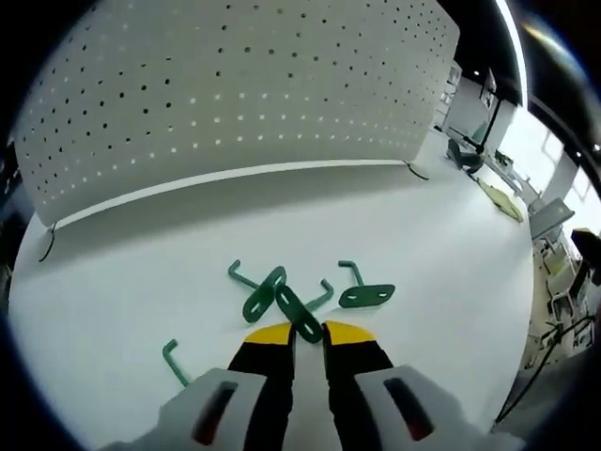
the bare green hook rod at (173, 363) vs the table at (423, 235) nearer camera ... The bare green hook rod.
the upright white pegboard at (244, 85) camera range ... 15.4 cm.
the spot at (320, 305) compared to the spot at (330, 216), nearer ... The spot at (320, 305).
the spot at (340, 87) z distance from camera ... 19.8 cm.
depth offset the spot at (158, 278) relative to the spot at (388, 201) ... -13.0 cm.
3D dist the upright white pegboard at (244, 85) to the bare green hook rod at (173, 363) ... 24.2 cm.
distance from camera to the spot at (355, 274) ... 16.2 cm.
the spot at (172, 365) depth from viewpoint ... 8.2 cm.
